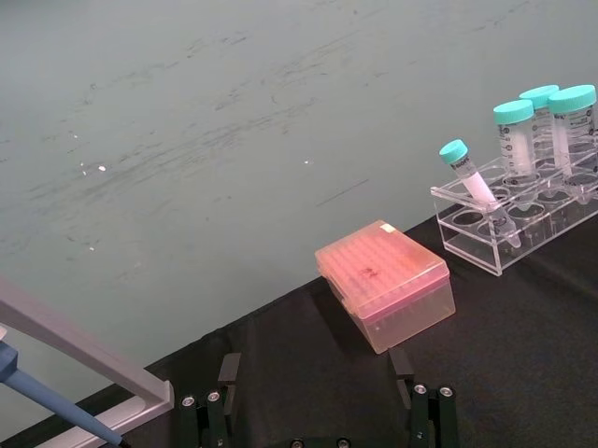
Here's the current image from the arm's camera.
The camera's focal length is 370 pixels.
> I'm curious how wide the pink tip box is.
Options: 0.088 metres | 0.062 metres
0.088 metres
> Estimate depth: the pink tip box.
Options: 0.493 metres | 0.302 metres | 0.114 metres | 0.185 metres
0.302 metres
